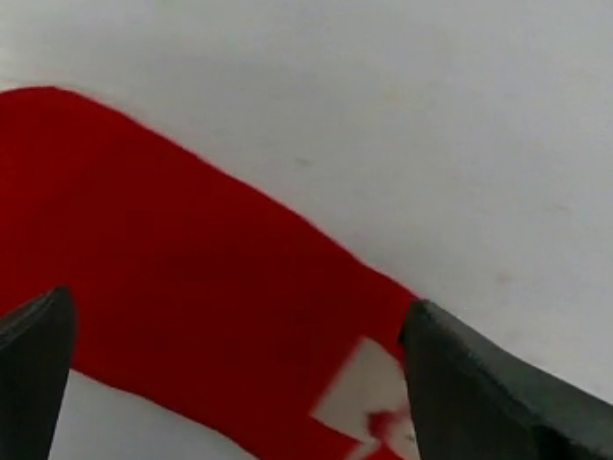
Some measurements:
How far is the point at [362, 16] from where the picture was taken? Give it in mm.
259
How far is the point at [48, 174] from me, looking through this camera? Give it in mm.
216
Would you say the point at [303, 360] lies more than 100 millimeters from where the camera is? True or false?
true
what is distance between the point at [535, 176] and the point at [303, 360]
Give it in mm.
127
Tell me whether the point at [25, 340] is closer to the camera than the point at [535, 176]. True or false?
true
